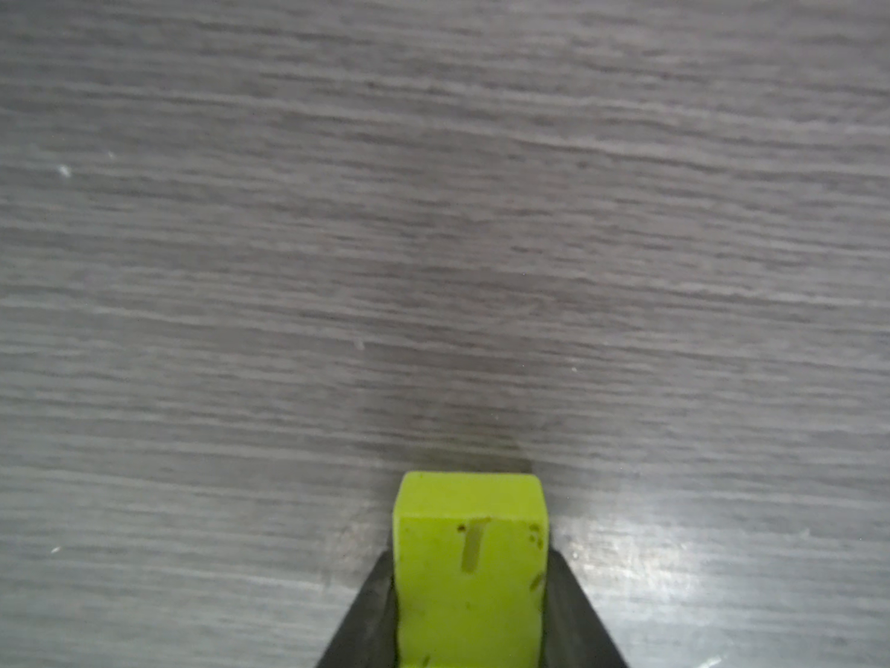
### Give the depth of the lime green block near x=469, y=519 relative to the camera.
2.9 inches

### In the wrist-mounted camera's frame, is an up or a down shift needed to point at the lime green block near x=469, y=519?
up

